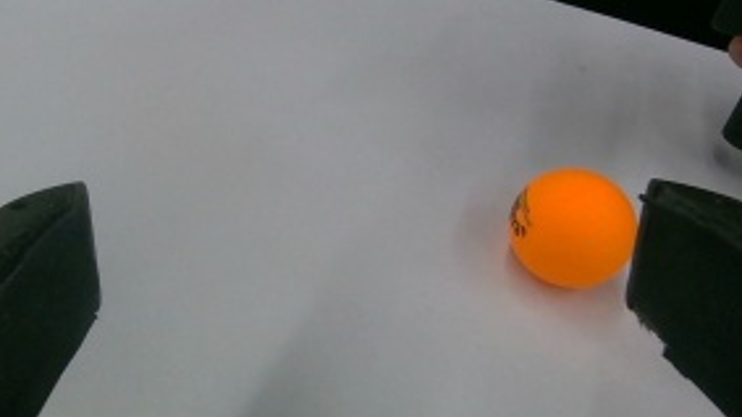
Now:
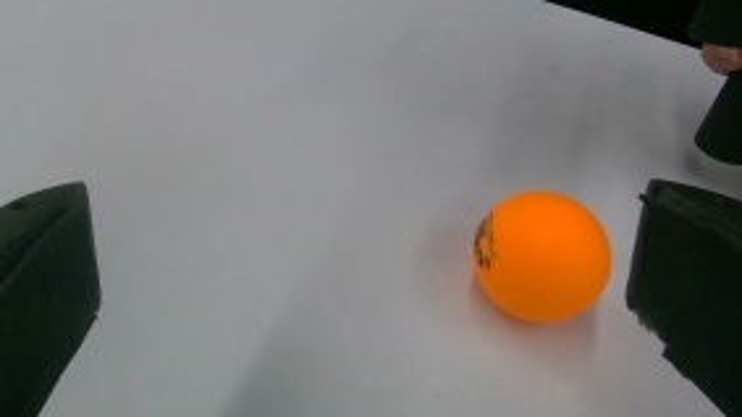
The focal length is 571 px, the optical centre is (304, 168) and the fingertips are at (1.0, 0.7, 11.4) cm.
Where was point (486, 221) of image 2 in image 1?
[522, 195]
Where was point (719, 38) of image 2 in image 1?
[740, 29]
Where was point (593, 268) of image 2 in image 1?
[621, 238]
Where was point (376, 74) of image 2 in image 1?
[413, 73]
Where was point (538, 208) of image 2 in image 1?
[571, 183]
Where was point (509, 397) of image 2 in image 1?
[542, 352]
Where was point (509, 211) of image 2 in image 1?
[544, 185]
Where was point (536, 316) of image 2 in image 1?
[567, 281]
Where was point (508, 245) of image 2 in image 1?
[543, 216]
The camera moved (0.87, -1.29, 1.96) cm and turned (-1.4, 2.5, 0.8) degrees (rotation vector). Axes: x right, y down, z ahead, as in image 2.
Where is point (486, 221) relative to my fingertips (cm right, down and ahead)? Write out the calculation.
Match in image 1: (522, 195)
Lens distortion: small
Without the rotation = (522, 195) rotated by (1.4, -2.5, -0.8) degrees = (494, 178)
Shift in y = 178 - 221 = -43 px
Pixels from centre = 178 - 168 = 10 px
Depth = (focal length × move down - pixels from centre × move ahead) / shift = (571 × (-1.29) - 10 × 1.96) / (-43) = (-736.59 - 19.6) / (-43) = -756.19 / (-43) = 17.6 cm
Right of the camera = (x - centre x) × depth / focal length = (486 - 304) × 17.6 / 571 = 5.6 cm
Down from the camera = (y - centre y) × depth / focal length = (221 - 168) × 17.6 / 571 = 1.6 cm
Offset = (right, down, depth) - fingertips = (5.6, 1.6, 17.6) - (1.0, 0.7, 11.4) = (4.6, 0.9, 6.2) cm
Between the fingers? no
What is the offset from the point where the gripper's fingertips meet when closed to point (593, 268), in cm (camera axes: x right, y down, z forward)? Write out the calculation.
Match in image 1: (621, 238)
Lens distortion: small
Without the rotation = (621, 238) rotated by (1.4, -2.5, -0.8) degrees = (589, 218)
Shift in y = 218 - 268 = -50 px
Pixels from centre = 218 - 168 = 50 px
Depth = (focal length × move down - pixels from centre × move ahead) / shift = (571 × (-1.29) - 50 × 1.96) / (-50) = (-736.59 - 98) / (-50) = -834.59 / (-50) = 16.7 cm
Right of the camera = (x - centre x) × depth / focal length = (593 - 304) × 16.7 / 571 = 8.5 cm
Down from the camera = (y - centre y) × depth / focal length = (268 - 168) × 16.7 / 571 = 2.9 cm
Offset = (right, down, depth) - fingertips = (8.5, 2.9, 16.7) - (1.0, 0.7, 11.4) = (7.5, 2.2, 5.3) cm
Between the fingers? no
